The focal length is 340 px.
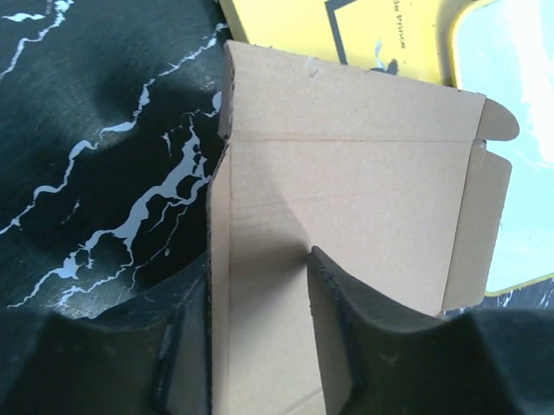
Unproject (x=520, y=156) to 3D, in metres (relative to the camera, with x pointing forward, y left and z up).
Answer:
(0.293, -0.218, 0.047)

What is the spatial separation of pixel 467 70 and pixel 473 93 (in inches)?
3.48

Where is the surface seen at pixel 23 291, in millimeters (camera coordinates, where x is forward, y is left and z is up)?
(142, 105, -35)

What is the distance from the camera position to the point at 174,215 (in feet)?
0.571

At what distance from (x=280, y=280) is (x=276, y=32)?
0.126 m

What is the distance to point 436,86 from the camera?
16.7 cm

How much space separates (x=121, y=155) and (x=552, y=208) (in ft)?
1.249

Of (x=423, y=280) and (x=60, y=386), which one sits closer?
(x=60, y=386)

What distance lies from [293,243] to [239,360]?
51 mm

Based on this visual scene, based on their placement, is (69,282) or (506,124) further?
(506,124)

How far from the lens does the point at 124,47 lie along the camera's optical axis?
14.7 cm

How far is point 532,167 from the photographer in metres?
0.299

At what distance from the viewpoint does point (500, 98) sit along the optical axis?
0.267 meters

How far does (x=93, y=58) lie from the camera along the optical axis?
14.2 cm

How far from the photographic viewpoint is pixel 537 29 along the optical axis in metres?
0.245

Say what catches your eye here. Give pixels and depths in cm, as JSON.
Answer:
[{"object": "paper box", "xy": [346, 173], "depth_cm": 14.7}]

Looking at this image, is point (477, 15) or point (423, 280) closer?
point (423, 280)

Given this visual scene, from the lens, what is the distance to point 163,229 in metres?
0.172
